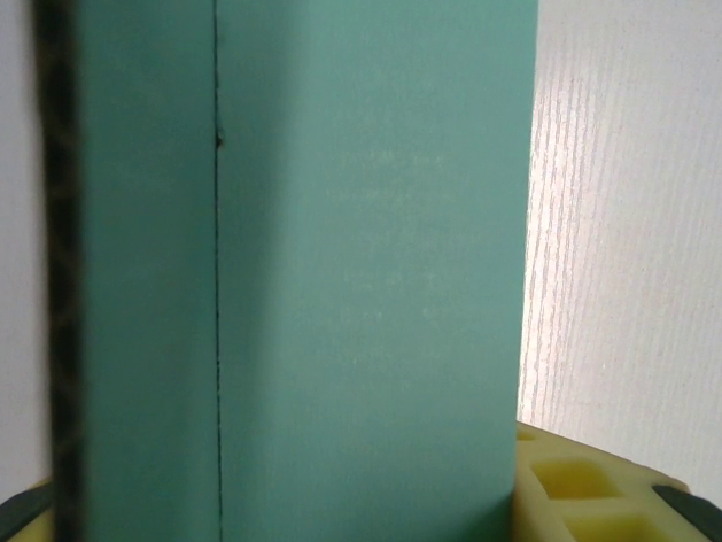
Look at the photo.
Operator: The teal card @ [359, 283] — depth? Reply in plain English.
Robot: It's about 60 millimetres away.
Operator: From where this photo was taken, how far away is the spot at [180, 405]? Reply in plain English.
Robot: Roughly 57 millimetres from the viewpoint.
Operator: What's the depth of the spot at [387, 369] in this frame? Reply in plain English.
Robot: Around 61 millimetres.
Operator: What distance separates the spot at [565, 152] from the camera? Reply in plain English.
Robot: 164 millimetres from the camera.
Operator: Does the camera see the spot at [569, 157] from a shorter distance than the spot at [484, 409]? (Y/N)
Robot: N
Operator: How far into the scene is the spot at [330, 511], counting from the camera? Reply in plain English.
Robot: About 62 millimetres.
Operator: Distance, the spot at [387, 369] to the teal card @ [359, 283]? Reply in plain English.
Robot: It comes to 12 millimetres.
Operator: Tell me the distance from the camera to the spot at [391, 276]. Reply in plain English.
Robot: Estimated at 60 millimetres.
